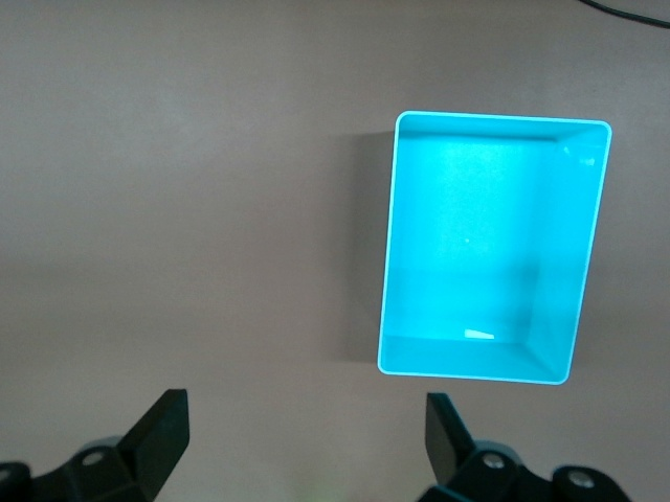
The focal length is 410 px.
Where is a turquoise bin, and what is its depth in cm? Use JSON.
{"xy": [496, 192], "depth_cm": 56.1}
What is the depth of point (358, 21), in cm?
52.6
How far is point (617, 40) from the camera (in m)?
0.517
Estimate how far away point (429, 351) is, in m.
0.572
